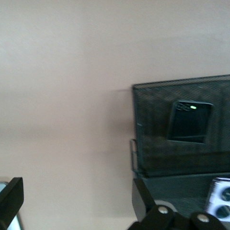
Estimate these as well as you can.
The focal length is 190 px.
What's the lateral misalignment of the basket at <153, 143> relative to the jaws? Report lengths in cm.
16.4 cm right.
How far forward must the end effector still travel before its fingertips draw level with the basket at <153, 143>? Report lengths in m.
Approximately 0.287 m.
